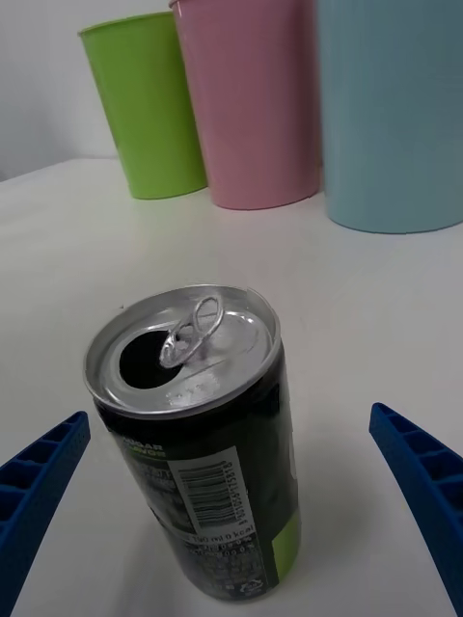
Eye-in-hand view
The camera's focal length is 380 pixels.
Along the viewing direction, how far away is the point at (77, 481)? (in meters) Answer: 0.187 meters
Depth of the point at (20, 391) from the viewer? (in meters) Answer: 0.252 meters
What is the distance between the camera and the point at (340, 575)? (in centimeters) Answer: 13.7 centimeters
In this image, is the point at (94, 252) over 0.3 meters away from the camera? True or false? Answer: true
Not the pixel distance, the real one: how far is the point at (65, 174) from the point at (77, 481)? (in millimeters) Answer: 876 millimeters
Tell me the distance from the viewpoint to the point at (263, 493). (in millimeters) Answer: 103 millimeters
